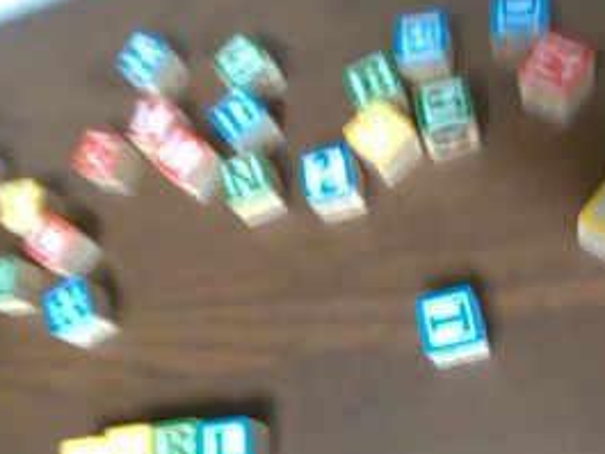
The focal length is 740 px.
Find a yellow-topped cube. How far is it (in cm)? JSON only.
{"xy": [384, 140], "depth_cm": 42.5}
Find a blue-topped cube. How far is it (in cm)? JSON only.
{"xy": [240, 119], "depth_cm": 47.1}
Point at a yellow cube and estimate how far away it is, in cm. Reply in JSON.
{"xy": [83, 450], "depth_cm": 43.2}
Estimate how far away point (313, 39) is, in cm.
50.9
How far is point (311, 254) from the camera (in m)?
0.453
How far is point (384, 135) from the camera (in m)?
0.426
